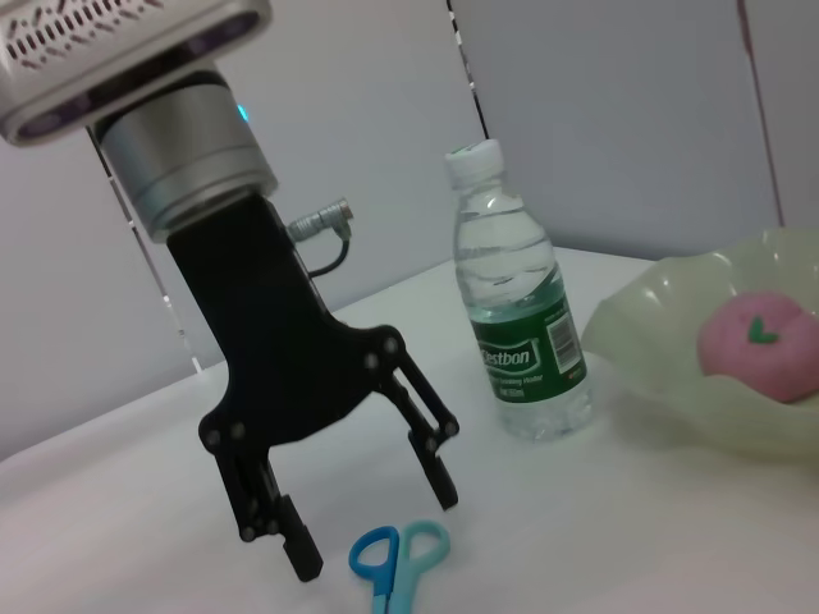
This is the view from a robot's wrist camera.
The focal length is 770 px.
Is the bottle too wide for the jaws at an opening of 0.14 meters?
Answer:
no
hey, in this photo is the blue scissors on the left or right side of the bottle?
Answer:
left
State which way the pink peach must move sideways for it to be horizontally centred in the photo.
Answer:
left
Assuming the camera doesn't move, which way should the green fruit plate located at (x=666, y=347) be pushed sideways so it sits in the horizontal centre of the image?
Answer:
left
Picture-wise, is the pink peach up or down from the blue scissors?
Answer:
up
